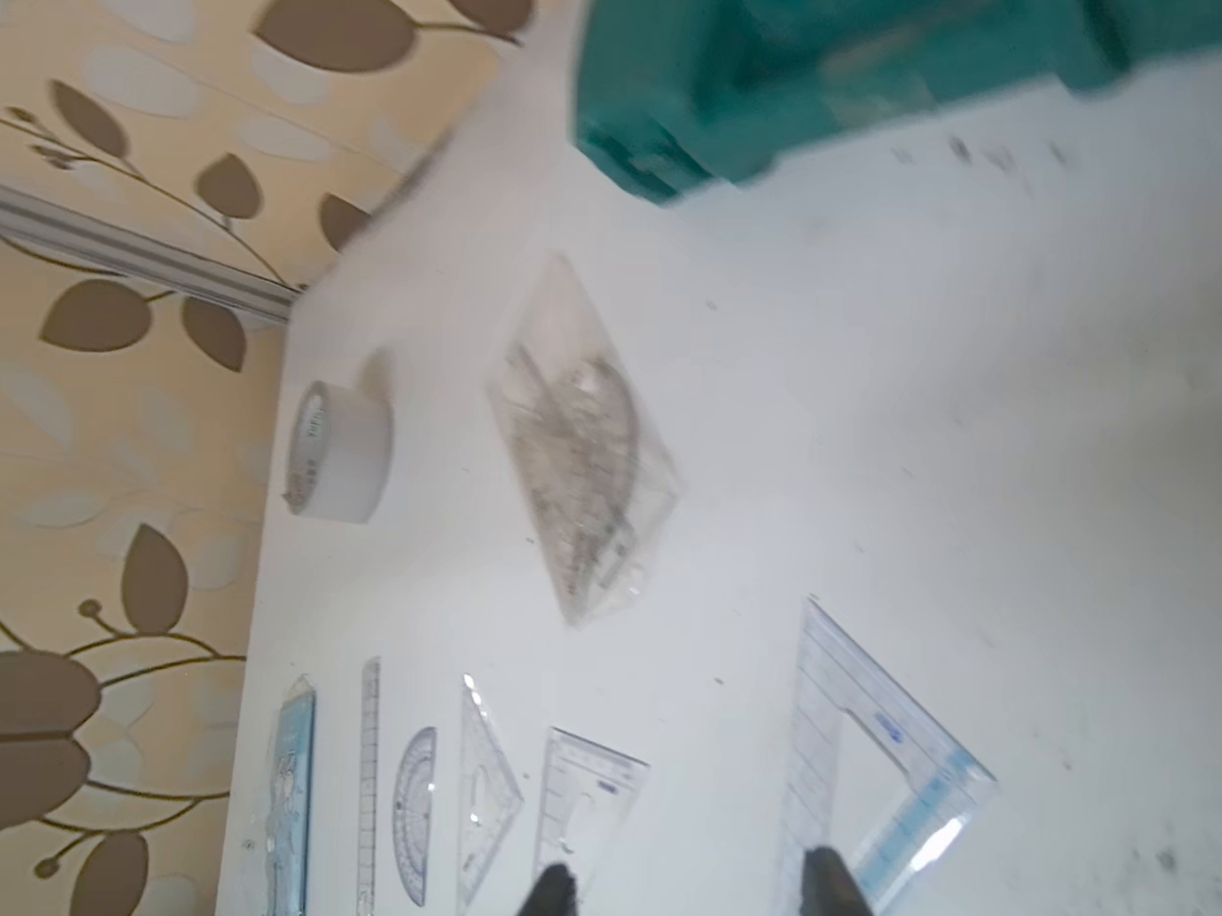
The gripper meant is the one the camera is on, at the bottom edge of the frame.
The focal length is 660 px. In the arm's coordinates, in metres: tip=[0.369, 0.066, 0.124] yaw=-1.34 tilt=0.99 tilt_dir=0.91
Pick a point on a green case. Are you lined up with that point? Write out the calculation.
Green case: at (747, 54)
Going straight down, the gripper lands at: (976, 815)
Offset right in the picture ≈ -0.037 m
Offset up in the picture ≈ 0.226 m
Picture right, in the arm's axes = (cos(yaw), sin(yaw)) = (cos(-1.34), sin(-1.34)) = (0.229, -0.973)
Picture up, in the arm's axes = (-sin(yaw), cos(yaw)) = (0.973, 0.229)
Move = offset right × picture right + offset up × picture up = -0.037 × (0.229, -0.973) + 0.226 × (0.973, 0.229) = (0.211, 0.088) m
Goal = tip + move = (0.369, 0.066) + (0.211, 0.088) = (0.580, 0.154) m
Distance to move = √(0.211² + 0.088²) = 0.229 m
Lined up (within 0.02 m)? 0.229 ≥ 0.02, so no
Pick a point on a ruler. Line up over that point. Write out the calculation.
Ruler: at (367, 695)
Going straight down, the gripper lands at: (976, 815)
Offset right in the picture ≈ -0.409 m
Offset up in the picture ≈ 0.029 m
Picture right, in the arm's axes = (cos(yaw), sin(yaw)) = (cos(-1.34), sin(-1.34)) = (0.229, -0.973)
Picture up, in the arm's axes = (-sin(yaw), cos(yaw)) = (0.973, 0.229)
Move = offset right × picture right + offset up × picture up = -0.409 × (0.229, -0.973) + 0.029 × (0.973, 0.229) = (-0.065, 0.405) m
Goal = tip + move = (0.369, 0.066) + (-0.065, 0.405) = (0.304, 0.471) m
Distance to move = √((-0.065)² + 0.405²) = 0.410 m
Lined up to begin with (within 0.02 m)? 0.410 ≥ 0.02, so no
